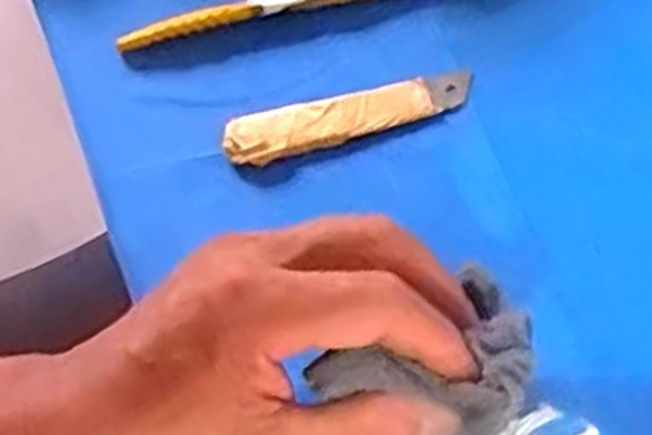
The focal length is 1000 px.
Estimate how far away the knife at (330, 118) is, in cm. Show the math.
Edges: (220, 148), (468, 93)
Actual span across the line of sight ≈ 11.2 cm
Apparent span = √((468 - 220)² + (148 - 93)²) = 254 px
Distance from the camera = focal length × actual span / apparent span = 1000 × 11.2 / 254 = 44.1 cm
